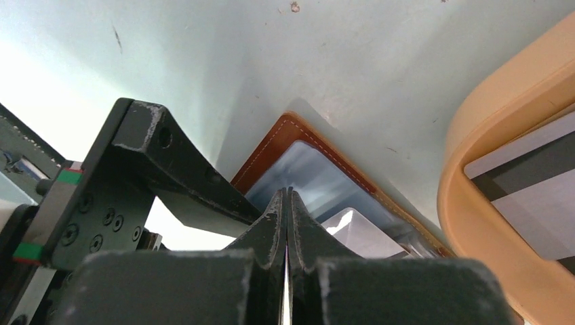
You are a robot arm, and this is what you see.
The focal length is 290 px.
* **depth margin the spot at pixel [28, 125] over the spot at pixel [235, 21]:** 0.147 m.
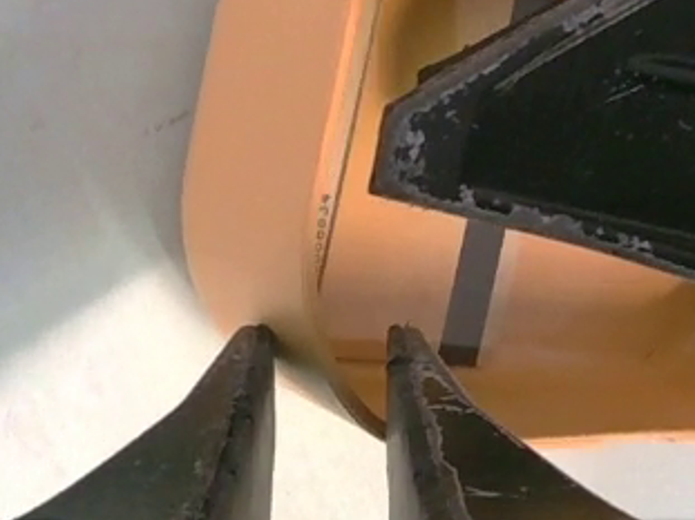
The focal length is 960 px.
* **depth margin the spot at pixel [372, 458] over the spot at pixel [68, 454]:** 0.045 m.
